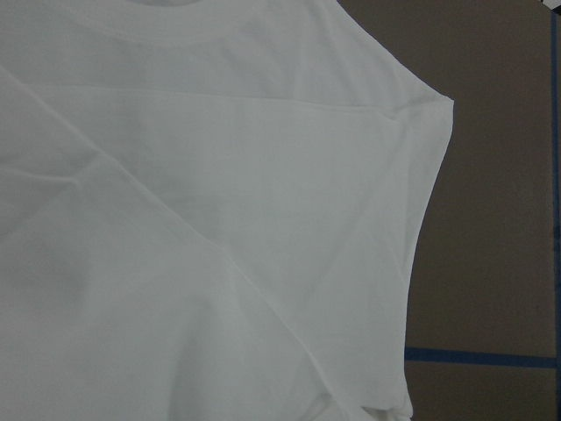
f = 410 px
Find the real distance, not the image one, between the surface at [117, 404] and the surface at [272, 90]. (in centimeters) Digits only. 21.4
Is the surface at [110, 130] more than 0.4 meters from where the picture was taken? No
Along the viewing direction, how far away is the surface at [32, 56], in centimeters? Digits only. 21.7
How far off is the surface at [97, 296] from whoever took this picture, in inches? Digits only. 8.4
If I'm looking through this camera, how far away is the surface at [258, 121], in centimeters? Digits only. 27.6
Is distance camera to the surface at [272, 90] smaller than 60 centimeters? Yes
